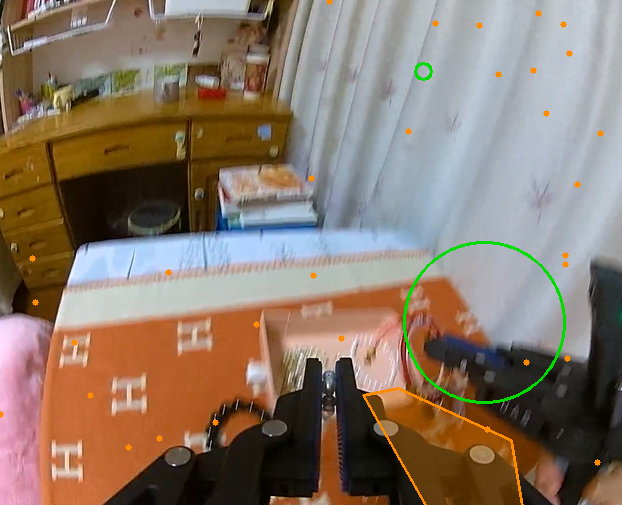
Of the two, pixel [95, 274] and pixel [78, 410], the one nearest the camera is pixel [78, 410].
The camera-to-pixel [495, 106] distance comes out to 16 inches.
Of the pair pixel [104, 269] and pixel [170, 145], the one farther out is pixel [170, 145].
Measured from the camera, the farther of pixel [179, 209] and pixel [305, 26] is pixel [179, 209].
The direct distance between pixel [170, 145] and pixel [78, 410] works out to 34 inches.
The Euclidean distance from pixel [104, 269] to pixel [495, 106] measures 27 inches.
